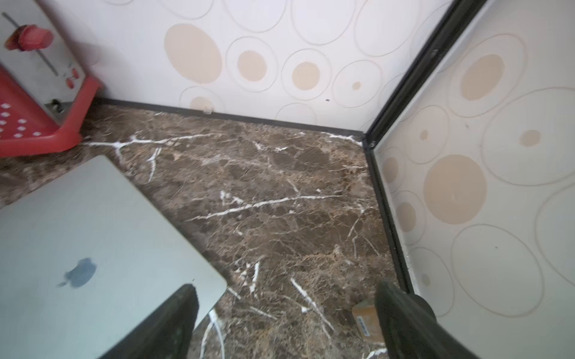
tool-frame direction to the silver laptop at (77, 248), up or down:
down
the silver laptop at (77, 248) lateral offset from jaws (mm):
left: 280
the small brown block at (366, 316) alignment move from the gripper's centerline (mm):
right: 100 and down: 176
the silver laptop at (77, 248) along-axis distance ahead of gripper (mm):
135
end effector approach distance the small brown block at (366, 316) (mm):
95
